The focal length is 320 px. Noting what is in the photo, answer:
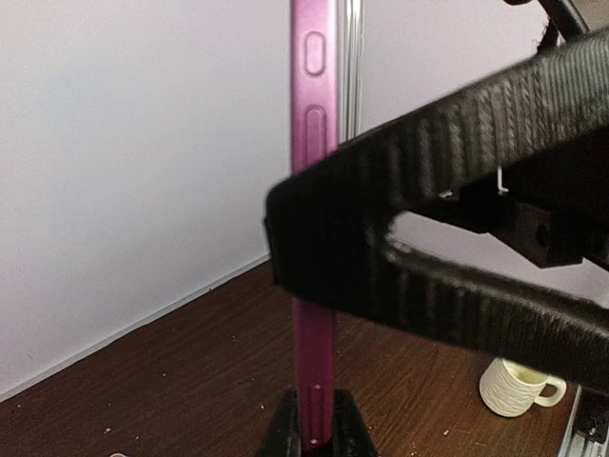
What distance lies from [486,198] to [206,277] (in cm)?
63.1

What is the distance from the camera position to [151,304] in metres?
0.59

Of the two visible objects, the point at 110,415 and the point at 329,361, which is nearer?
the point at 329,361

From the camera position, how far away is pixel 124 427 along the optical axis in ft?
1.22

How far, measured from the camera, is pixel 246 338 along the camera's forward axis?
0.55 meters

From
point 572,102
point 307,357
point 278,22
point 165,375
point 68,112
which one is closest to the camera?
point 572,102

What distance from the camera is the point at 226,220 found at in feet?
2.17

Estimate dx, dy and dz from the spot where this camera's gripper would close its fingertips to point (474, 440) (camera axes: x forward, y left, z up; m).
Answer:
(0.265, -0.231, -0.237)

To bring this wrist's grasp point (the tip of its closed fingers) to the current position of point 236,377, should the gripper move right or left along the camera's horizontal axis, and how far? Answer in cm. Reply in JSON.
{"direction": "left", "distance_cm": 12.4}

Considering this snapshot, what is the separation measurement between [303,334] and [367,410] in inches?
17.18

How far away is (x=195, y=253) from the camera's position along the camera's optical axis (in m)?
0.63

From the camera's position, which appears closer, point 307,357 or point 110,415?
point 307,357

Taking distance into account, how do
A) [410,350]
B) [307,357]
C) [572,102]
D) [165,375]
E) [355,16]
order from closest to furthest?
[572,102], [307,357], [165,375], [410,350], [355,16]

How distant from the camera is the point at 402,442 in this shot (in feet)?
1.22

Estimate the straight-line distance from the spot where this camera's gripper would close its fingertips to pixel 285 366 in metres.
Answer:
0.43

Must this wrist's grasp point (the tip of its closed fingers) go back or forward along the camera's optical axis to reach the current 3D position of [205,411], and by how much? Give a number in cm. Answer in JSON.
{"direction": "forward", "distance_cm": 32.1}

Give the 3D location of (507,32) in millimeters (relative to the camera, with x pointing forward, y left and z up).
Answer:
(454, -377, 398)

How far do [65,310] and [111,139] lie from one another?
31.8 cm

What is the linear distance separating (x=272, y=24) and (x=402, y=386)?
2.339 feet

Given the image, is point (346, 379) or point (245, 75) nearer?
point (346, 379)

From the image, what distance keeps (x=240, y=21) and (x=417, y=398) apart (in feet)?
2.38

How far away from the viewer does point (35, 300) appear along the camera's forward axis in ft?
1.33

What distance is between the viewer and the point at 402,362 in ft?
1.62

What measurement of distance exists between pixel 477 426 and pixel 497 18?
0.72 meters

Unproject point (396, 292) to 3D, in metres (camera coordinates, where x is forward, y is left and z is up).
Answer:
(0.037, -0.010, -0.006)

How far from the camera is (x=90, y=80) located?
37.3 centimetres

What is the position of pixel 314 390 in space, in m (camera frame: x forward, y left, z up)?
(0.065, 0.000, -0.033)
